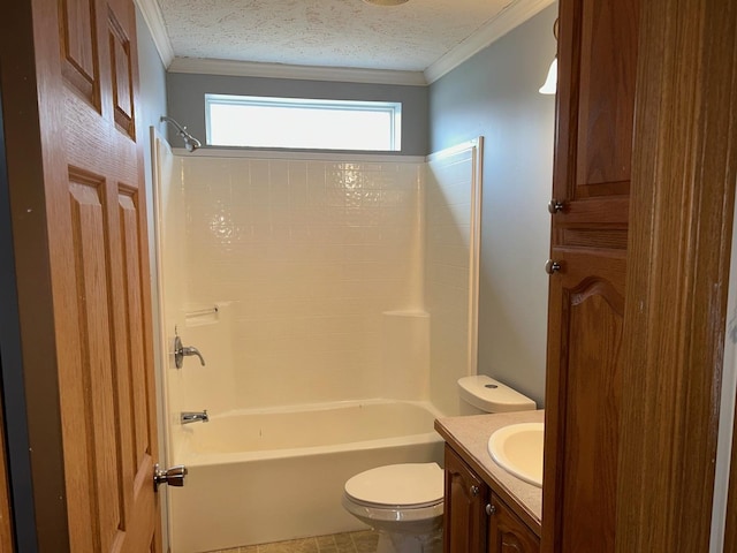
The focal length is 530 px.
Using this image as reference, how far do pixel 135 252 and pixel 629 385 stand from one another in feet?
3.10

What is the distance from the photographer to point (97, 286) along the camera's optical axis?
2.64 feet

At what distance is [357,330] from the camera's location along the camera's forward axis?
3.50m

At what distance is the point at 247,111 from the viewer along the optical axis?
3238mm

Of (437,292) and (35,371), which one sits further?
(437,292)

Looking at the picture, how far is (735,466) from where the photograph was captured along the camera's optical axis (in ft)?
2.13

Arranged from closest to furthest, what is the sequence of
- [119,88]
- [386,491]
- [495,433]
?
[119,88] → [495,433] → [386,491]

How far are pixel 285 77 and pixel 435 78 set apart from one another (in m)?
0.92

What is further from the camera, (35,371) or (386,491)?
(386,491)

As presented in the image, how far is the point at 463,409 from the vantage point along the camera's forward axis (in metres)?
2.42

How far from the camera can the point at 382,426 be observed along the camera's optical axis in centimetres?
350

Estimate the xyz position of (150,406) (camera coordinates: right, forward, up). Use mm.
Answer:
(-501, 1210, -298)

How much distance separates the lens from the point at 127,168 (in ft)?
3.38

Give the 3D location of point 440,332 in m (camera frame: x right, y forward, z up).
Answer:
(0.44, 3.25, -0.34)

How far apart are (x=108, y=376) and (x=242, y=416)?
257cm

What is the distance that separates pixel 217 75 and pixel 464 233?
1.71 metres

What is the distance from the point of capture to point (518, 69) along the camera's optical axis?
89.6 inches

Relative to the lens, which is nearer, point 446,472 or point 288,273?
point 446,472

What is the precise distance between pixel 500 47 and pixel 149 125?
1.60 meters

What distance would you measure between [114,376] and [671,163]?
89 centimetres

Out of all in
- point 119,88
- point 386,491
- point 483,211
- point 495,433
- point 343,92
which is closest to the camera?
point 119,88

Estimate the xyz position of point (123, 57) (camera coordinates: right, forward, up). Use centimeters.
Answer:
(-49, 105, 44)

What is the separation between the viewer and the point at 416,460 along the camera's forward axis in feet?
9.14
